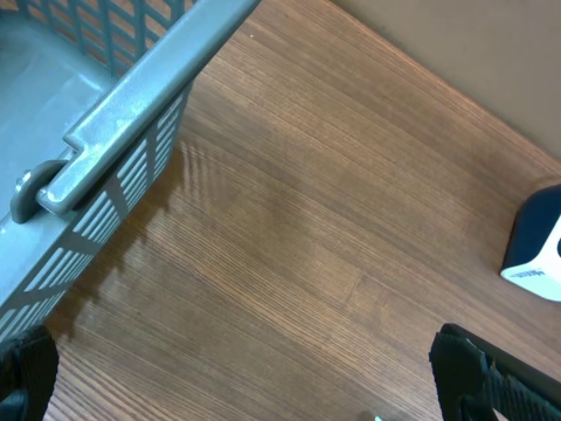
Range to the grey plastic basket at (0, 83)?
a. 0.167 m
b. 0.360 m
b

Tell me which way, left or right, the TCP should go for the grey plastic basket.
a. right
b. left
b

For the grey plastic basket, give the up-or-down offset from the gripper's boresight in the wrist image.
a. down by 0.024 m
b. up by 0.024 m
b

